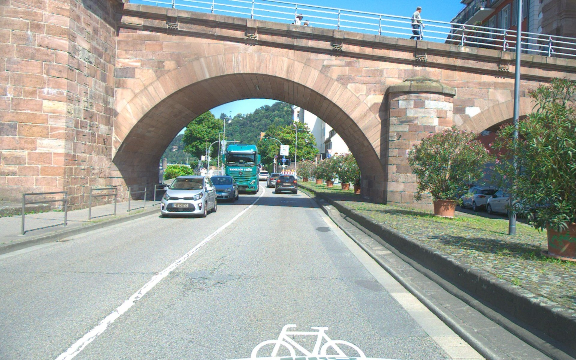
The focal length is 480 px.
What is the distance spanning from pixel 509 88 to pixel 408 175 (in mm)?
5891

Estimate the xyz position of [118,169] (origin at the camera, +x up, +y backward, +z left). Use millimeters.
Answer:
(328, -21469, 7747)

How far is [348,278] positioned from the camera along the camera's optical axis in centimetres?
753

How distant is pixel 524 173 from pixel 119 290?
21.1ft

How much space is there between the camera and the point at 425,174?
16024 mm

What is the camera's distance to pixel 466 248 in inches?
311

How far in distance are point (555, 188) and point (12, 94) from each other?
1568 cm

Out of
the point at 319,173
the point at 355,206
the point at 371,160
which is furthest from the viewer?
the point at 319,173

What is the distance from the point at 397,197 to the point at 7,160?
14.2m

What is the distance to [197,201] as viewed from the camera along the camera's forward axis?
17.5m

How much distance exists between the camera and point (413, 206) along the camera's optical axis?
64.4 ft

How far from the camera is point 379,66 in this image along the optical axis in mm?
20744

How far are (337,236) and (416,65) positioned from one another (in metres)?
10.8

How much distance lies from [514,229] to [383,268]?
15.5 feet

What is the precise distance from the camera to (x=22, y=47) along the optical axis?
15.3 meters

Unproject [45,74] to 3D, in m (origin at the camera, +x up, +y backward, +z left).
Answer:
(3.23, -16.06, 8.19)

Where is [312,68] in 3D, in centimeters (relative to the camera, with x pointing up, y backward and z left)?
(444, -2075, -84)

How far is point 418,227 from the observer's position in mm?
11249

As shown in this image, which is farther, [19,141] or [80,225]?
[19,141]

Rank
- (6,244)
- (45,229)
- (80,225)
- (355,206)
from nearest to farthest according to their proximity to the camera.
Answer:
(6,244) → (45,229) → (80,225) → (355,206)

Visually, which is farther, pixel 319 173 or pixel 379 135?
pixel 319 173

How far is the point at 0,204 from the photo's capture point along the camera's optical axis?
14960 millimetres

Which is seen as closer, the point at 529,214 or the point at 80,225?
the point at 529,214
